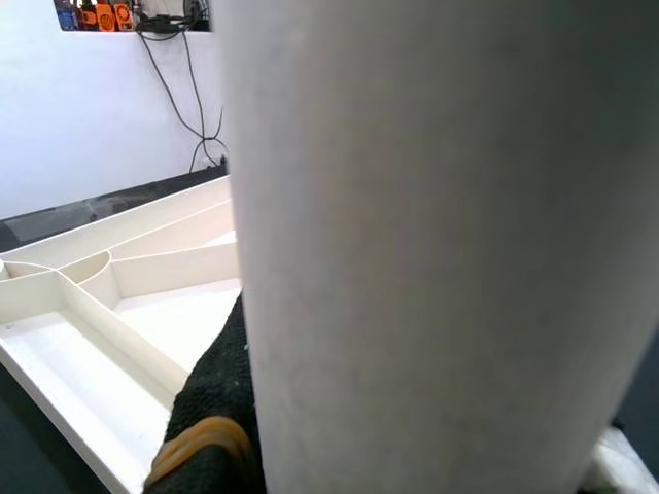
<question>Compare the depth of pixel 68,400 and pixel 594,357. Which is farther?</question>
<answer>My answer is pixel 68,400.</answer>
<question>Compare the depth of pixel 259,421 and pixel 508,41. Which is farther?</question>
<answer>My answer is pixel 259,421.</answer>
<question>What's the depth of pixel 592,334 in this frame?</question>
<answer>6.0cm, roughly.</answer>
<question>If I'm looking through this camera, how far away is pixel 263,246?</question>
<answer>Around 6.3cm.</answer>
